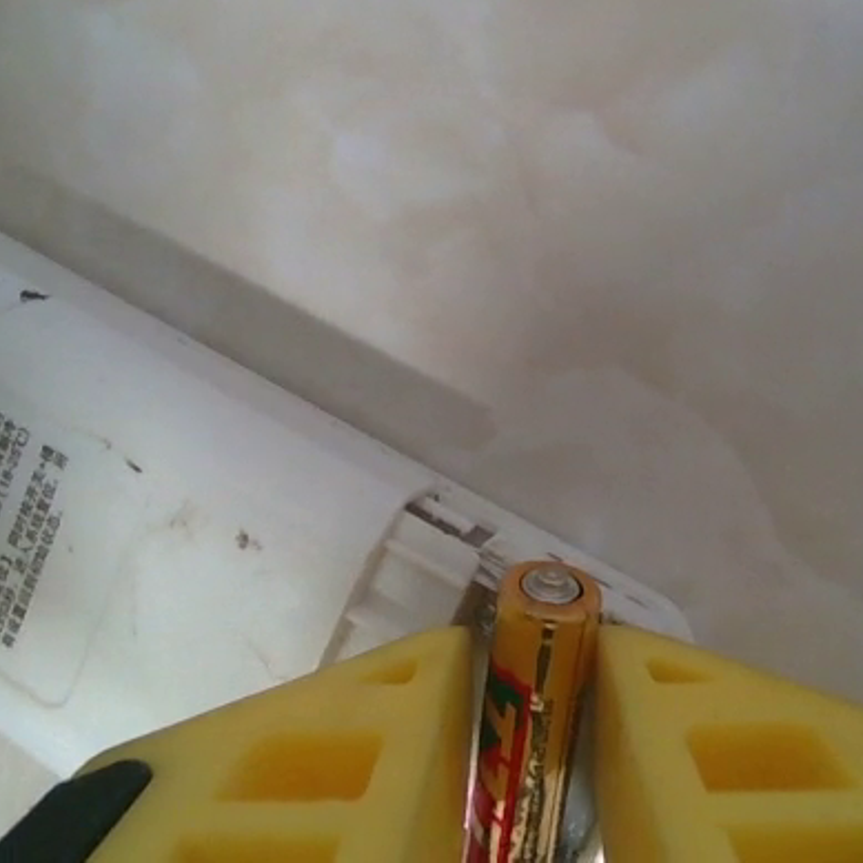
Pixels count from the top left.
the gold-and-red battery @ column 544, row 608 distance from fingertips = 0.014 m
